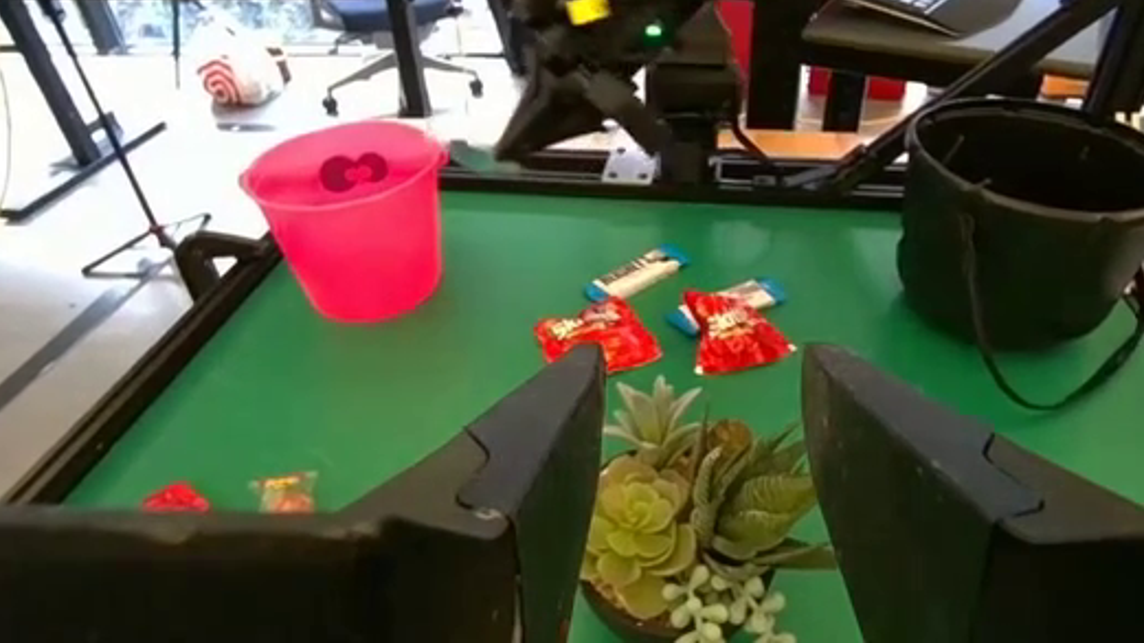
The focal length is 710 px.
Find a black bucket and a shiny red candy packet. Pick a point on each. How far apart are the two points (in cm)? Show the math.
Black bucket: pixel (1019, 167), depth: about 57.2 cm
Shiny red candy packet: pixel (743, 345), depth: about 52.2 cm
Gap in the image plane: about 27.1 cm
Depth gap = 57.2 - 52.2 = 5.0 cm
Total distance = sqrt(gap in the image plane^2 + depth gap^2) = sqrt(27.1^2 + 5.0^2) = 27.6 cm
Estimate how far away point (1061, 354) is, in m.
0.51
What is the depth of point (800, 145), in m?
0.79
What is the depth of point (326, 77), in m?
3.32
